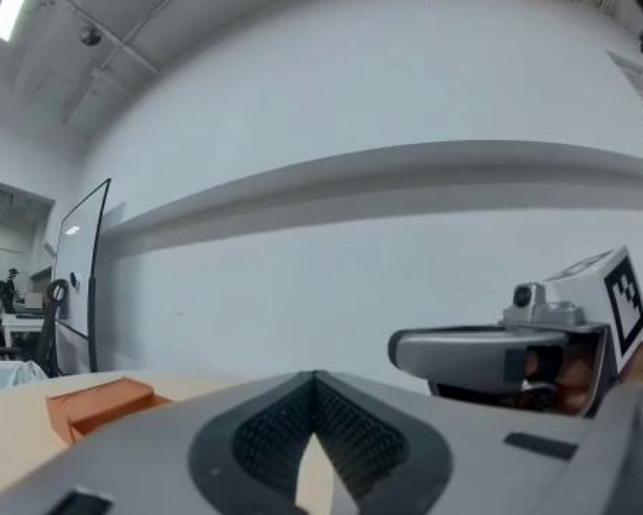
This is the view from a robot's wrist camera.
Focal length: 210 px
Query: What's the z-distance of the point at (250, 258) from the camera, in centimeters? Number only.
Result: 83.6
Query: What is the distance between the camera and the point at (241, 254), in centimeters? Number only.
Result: 85.3
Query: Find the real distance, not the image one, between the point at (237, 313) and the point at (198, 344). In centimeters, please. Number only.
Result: 27.4
